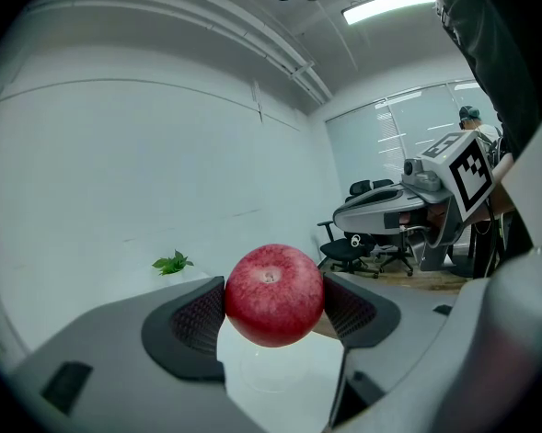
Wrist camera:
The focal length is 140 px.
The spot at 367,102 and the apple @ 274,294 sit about 280.3 centimeters from each other.
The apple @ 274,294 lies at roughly 6.7 centimeters from the camera.
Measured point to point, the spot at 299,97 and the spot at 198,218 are 279.5 centimeters apart.
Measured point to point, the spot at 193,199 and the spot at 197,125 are 55.5 centimeters apart.
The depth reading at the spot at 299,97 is 210.9 centimeters.
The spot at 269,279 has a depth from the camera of 7.5 centimeters.
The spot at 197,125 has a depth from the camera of 83.0 centimeters.
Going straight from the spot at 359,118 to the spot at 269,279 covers 271.6 centimeters.
